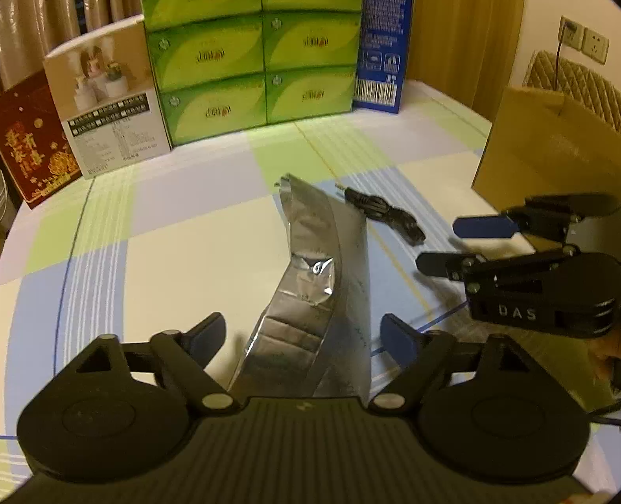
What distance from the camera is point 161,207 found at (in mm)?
265

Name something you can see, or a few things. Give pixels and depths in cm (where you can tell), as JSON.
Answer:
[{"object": "silver foil pouch", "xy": [310, 295], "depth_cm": 13.9}, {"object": "cable", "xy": [385, 212]}]

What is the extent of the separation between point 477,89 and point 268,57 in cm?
69.1

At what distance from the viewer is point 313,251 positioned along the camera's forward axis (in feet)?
0.51

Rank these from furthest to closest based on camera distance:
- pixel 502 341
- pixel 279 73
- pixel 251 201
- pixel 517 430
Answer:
pixel 279 73, pixel 251 201, pixel 502 341, pixel 517 430

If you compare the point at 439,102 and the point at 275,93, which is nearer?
the point at 275,93

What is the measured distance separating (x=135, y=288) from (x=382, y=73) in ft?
1.37

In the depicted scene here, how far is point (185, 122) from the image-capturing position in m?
0.32

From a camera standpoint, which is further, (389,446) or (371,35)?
(371,35)

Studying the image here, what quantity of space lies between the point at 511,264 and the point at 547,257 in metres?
0.02

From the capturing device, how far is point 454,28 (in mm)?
480

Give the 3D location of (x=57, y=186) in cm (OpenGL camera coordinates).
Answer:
(-34.0, 8.7, -27.9)

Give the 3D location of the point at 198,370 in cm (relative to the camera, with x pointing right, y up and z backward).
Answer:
(-3.1, -3.3, -7.3)

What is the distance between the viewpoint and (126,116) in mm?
271

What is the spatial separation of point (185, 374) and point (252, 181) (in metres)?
0.25

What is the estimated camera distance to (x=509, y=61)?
0.62 m

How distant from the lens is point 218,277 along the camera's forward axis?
21.5 cm

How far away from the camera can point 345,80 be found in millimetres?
360
